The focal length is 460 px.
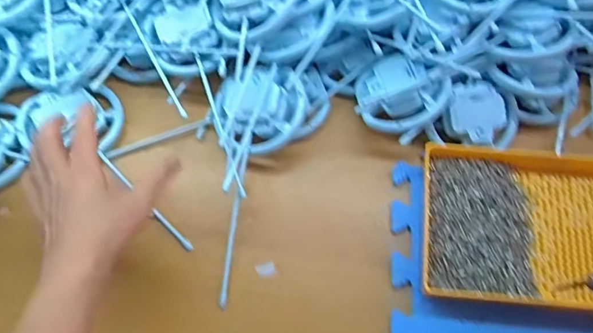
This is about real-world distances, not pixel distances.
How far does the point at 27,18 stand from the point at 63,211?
302 mm

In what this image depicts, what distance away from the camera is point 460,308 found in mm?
419

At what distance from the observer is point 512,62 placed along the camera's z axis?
472 mm

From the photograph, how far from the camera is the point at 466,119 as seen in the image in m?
0.474

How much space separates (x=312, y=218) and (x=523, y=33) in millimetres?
292

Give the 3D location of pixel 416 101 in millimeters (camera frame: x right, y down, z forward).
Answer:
(123, -67, 464)

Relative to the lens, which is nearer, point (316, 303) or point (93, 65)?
point (316, 303)

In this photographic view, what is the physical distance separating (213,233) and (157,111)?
17.5cm

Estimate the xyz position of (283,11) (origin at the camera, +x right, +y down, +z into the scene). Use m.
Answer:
(-0.012, -0.156, 0.465)

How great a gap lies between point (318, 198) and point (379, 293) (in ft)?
0.395

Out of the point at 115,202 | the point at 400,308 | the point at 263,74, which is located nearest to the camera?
the point at 115,202

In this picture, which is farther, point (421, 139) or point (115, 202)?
point (421, 139)

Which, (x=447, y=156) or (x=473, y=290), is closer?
(x=473, y=290)

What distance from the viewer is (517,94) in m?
0.482

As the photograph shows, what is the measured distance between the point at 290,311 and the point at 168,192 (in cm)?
18.0

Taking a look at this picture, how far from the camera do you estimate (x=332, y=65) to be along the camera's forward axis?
54.2cm

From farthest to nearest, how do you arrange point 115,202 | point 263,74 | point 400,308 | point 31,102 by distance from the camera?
point 31,102 > point 263,74 > point 400,308 > point 115,202

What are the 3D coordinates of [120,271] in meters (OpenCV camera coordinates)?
(-0.171, 0.103, 0.471)

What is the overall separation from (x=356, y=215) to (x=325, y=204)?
0.121 ft

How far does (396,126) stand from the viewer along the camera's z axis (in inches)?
18.33

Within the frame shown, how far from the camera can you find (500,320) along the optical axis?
39.9cm

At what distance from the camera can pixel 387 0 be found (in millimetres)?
465

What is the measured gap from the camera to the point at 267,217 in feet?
1.620
